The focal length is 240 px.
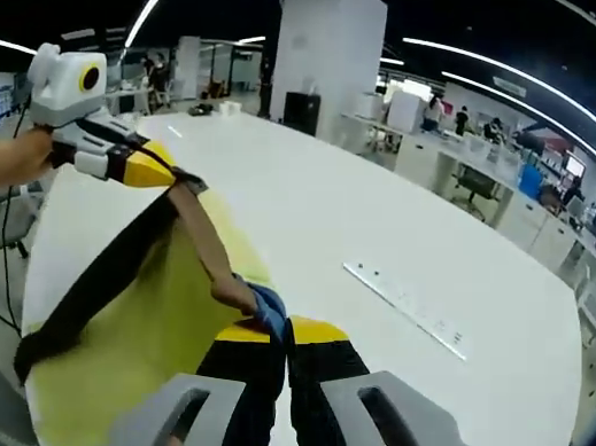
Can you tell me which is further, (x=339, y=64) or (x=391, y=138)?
(x=391, y=138)

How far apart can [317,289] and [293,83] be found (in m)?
3.055

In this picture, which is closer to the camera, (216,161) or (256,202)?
(256,202)

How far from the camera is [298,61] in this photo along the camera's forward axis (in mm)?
2595

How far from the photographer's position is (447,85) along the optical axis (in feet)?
16.727

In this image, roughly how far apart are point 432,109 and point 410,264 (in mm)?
4504

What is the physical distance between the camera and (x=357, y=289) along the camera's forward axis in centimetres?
39.0

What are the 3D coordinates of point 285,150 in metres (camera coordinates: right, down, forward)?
(-0.049, -0.289, 0.944)

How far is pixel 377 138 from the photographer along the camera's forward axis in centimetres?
384.9

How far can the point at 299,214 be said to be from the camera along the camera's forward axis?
555 millimetres

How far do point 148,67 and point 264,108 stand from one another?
3994 mm

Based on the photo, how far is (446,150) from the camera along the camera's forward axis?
1.804 m

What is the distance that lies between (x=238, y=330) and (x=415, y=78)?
281.47 inches

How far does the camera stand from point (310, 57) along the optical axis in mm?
2468

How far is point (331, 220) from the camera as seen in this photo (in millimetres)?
558

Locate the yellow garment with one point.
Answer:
(139, 337)

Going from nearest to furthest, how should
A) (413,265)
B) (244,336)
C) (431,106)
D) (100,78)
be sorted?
1. (244,336)
2. (100,78)
3. (413,265)
4. (431,106)

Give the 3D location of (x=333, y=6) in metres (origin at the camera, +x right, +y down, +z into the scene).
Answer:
(0.471, -2.515, 1.972)
